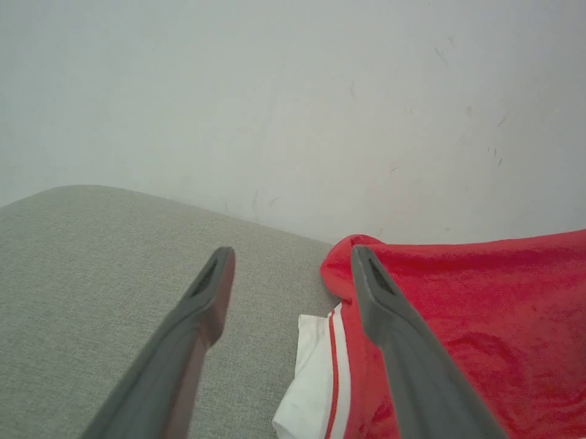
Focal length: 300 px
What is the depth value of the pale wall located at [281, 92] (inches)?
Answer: 20.4 inches
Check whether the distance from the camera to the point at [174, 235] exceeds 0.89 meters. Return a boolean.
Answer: false
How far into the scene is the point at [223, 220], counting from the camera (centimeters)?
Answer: 45.4 centimeters
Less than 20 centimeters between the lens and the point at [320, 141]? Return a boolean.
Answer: false
